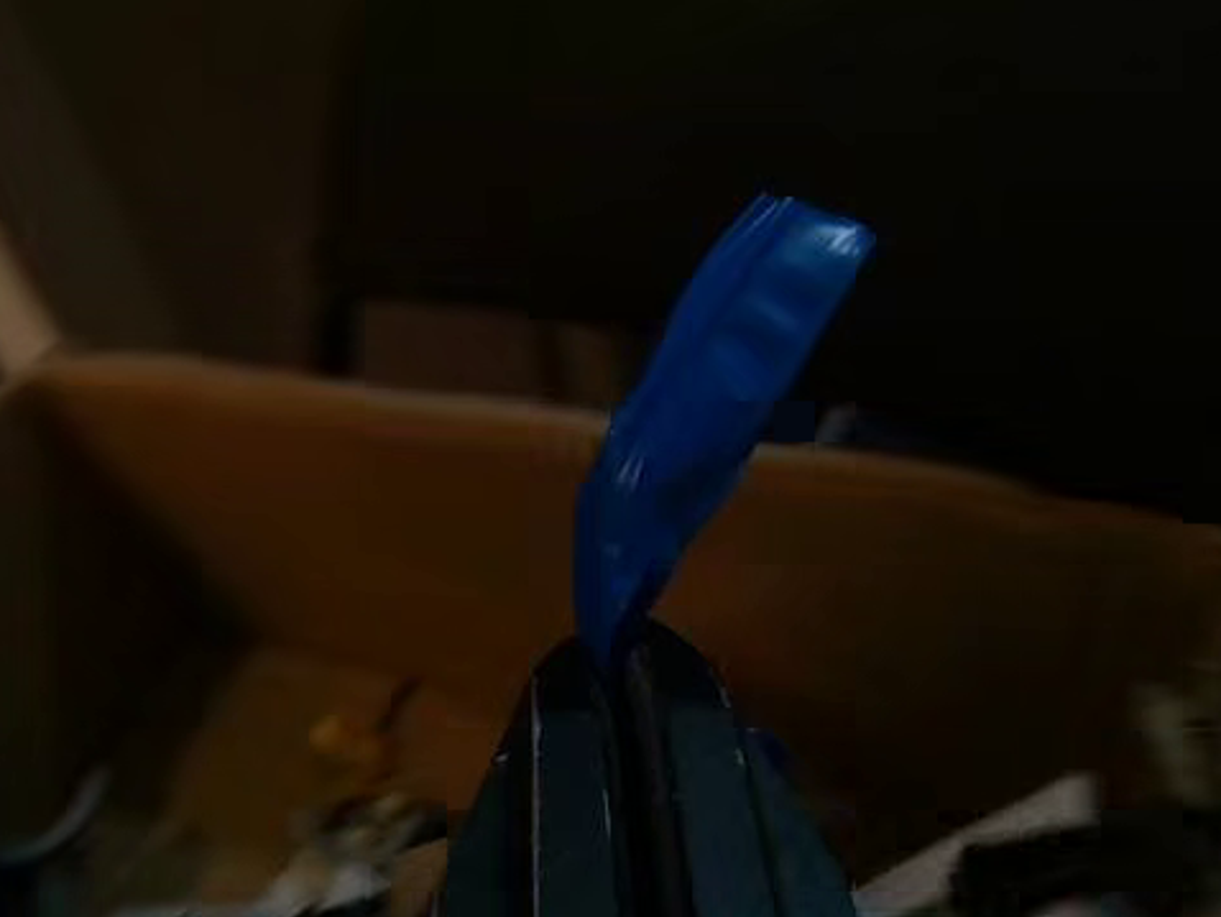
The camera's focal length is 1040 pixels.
Input: I'd like to know the width of the blue strip. Answer in m. Digits only.
Output: 0.013
Input: Longest visible extent of the blue strip? Answer in m. Digits only.
Output: 0.046
Input: In this picture, how far from the camera is the blue strip? Answer in m. Digits only.
Output: 0.098
